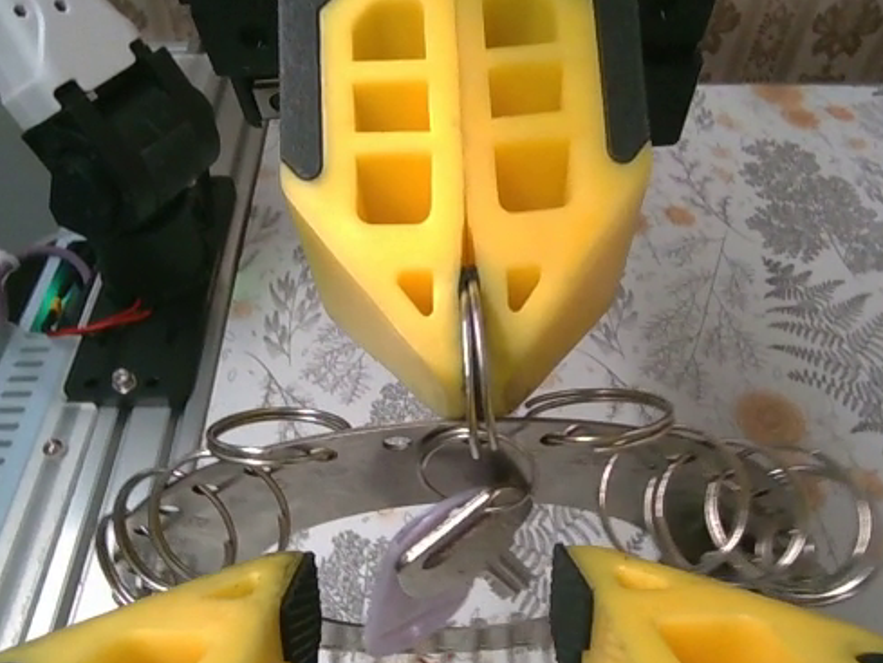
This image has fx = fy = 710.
> From fingertips to the lilac key near [441, 541], what's the distance?
1.6 cm
